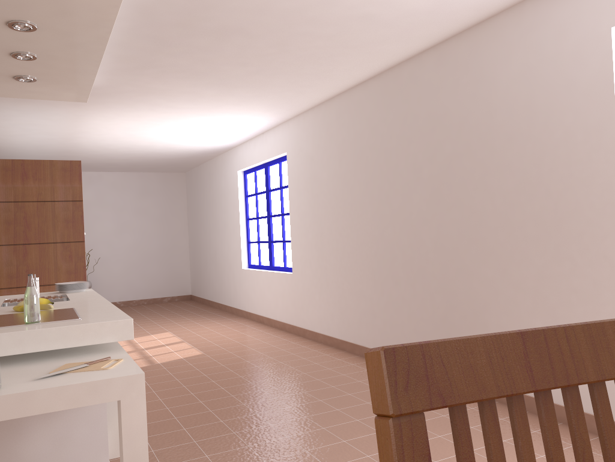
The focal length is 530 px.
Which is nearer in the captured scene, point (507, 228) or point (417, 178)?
point (507, 228)

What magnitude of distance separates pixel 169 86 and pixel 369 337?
2845mm

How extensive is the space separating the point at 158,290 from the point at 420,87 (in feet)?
24.5

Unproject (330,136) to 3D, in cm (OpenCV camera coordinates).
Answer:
(23, -95, 535)

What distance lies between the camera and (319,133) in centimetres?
554

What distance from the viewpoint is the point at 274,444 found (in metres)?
2.96

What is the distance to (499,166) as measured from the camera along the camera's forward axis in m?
3.42

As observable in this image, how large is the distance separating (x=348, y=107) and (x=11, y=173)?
3.21 meters

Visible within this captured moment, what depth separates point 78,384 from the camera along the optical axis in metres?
1.99

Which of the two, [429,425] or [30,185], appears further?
[30,185]

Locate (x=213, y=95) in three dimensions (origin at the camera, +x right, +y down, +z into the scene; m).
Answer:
(-0.88, -1.26, 4.97)

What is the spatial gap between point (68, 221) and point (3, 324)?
2859 millimetres

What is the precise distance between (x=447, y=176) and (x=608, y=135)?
4.00 feet

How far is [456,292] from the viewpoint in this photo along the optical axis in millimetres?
3830

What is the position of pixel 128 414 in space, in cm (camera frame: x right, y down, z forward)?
(-70, 71, 207)

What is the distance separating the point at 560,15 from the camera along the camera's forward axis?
9.82ft

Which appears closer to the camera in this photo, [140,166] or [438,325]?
[438,325]

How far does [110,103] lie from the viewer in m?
5.08

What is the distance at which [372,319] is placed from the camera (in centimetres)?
481

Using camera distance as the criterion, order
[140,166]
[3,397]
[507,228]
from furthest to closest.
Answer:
[140,166] > [507,228] > [3,397]

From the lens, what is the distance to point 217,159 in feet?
28.4

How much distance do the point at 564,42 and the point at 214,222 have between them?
674cm

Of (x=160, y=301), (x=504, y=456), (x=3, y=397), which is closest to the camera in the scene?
(x=504, y=456)
